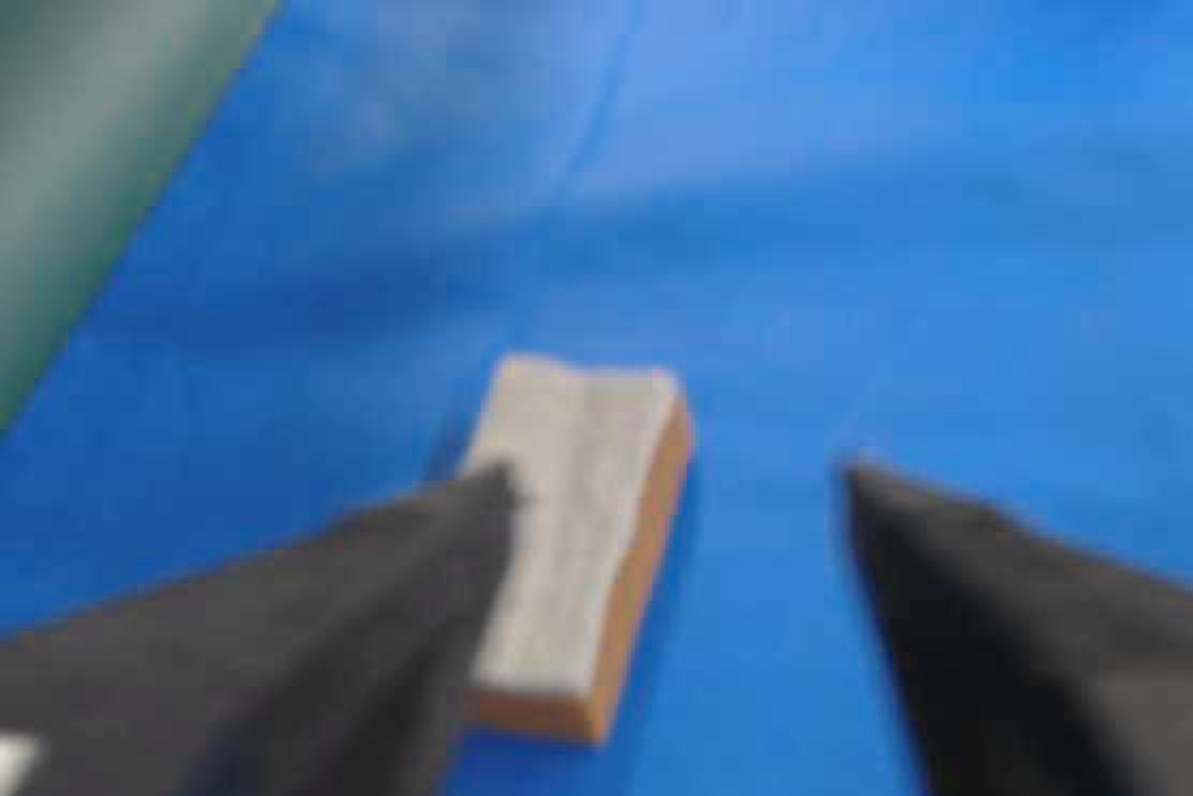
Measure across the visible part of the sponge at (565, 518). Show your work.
True size ≈ 10.5 cm
Endpoints: (528, 733), (591, 370)
Apparent size = √((591 − 528)² + (733 − 370)²) = 368 px
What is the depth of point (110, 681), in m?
0.099
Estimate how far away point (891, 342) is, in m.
0.434
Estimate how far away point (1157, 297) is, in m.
0.434
